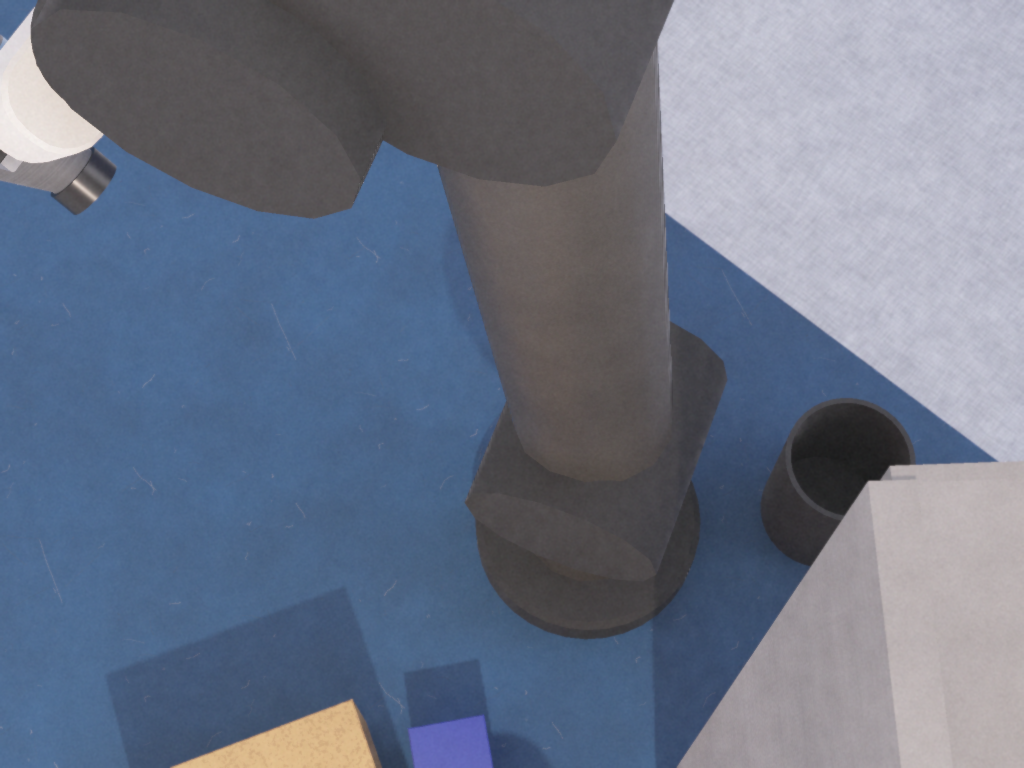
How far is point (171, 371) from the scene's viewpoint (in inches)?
41.44

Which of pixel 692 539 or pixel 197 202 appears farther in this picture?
pixel 197 202

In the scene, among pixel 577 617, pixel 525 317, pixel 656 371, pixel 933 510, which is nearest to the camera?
pixel 933 510

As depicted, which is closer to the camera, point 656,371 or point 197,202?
point 656,371

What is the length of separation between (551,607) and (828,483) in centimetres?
19.5

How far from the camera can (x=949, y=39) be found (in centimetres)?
207.2

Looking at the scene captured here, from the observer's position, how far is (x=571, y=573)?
3.141 ft

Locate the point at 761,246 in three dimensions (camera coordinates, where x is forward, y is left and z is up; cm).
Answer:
(197.5, -29.9, 16.5)

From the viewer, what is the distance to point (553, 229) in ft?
1.799

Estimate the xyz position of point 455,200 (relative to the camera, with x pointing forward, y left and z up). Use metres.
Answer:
(0.562, 0.019, 0.063)

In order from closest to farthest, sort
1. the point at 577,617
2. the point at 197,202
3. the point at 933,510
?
the point at 933,510 < the point at 577,617 < the point at 197,202

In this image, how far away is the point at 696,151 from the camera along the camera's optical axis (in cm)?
202.0

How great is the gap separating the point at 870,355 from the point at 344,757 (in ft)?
3.884

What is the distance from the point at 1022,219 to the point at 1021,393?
0.224 metres

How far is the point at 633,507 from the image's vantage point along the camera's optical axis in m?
0.790

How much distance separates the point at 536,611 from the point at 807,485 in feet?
0.626

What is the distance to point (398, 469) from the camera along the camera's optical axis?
102.9 centimetres

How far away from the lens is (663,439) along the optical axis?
791 mm

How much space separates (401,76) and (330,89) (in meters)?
0.020

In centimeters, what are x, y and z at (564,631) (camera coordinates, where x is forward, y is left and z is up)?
(97.3, -3.1, -14.6)

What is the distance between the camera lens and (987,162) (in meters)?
2.012

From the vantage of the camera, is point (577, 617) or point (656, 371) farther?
point (577, 617)

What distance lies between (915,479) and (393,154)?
78.0 cm
